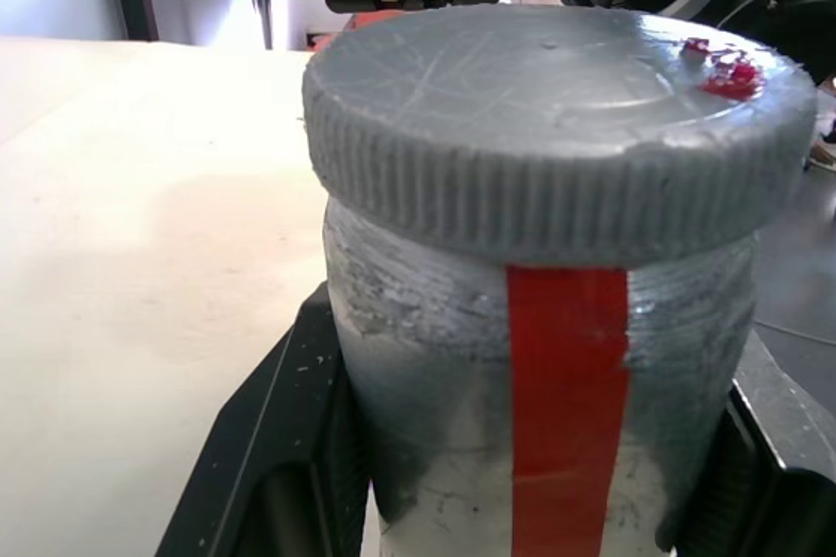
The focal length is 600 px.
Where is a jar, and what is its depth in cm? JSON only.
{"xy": [538, 399], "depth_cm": 5.5}
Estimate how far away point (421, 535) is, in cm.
7.0
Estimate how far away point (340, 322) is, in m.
0.064
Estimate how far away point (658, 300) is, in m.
0.054
